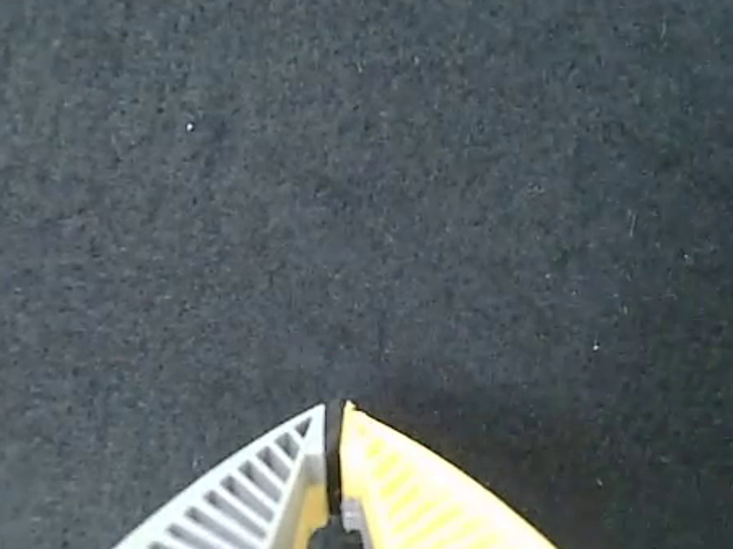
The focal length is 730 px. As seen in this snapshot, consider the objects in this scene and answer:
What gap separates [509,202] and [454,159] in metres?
0.018

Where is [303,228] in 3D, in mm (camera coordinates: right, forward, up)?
(-16, 191, 12)

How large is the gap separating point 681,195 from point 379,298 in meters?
0.085

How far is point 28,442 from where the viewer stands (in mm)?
178

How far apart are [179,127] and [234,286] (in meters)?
0.046

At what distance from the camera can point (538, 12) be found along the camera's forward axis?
8.10 inches

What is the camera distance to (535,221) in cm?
19.3

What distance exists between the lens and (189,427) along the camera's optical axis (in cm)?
17.9

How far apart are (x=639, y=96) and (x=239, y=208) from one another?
11.2 cm

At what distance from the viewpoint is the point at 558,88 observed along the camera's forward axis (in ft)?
0.659

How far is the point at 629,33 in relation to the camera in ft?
0.670

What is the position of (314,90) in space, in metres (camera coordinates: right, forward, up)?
(-0.014, 0.200, 0.049)

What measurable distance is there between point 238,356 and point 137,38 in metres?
0.091

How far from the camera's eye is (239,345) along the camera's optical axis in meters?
0.184

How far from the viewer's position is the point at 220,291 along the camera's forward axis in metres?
0.187

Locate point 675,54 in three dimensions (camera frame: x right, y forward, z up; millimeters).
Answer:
(85, 203, 60)

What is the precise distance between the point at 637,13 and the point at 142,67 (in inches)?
5.34

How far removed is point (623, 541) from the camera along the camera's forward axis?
173 mm
